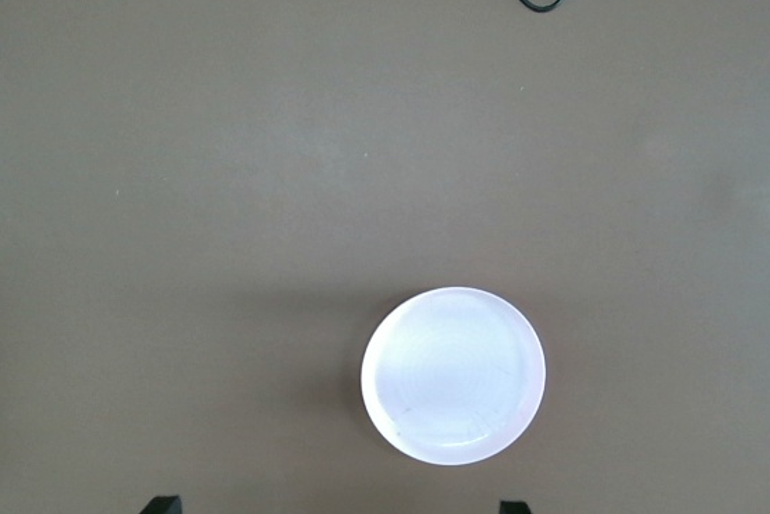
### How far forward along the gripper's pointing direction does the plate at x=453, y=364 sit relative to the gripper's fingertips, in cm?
38.6 centimeters

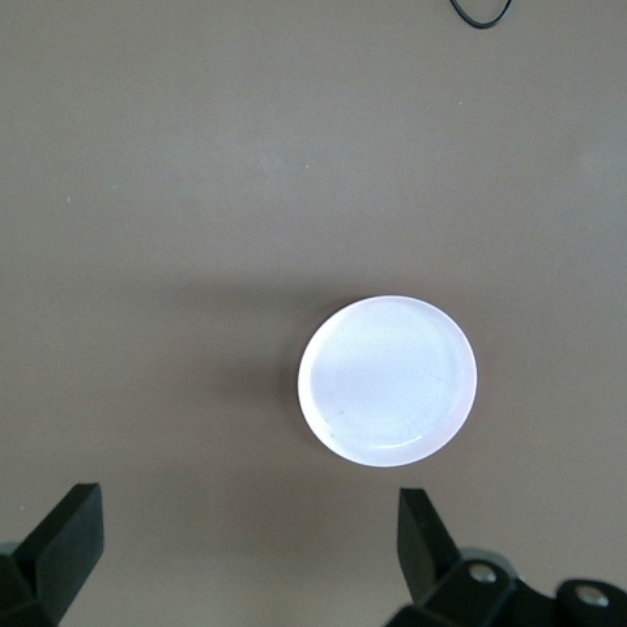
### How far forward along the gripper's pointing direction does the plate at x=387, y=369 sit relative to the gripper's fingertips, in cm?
36.8 centimeters

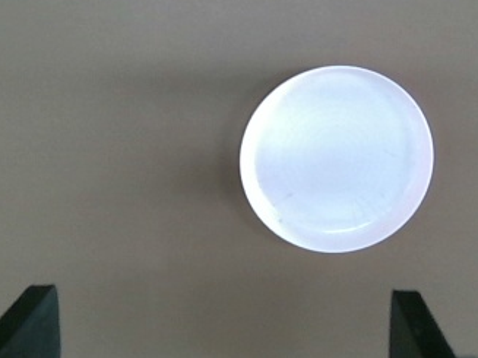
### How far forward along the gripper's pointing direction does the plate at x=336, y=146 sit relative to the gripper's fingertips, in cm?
38.7 centimeters

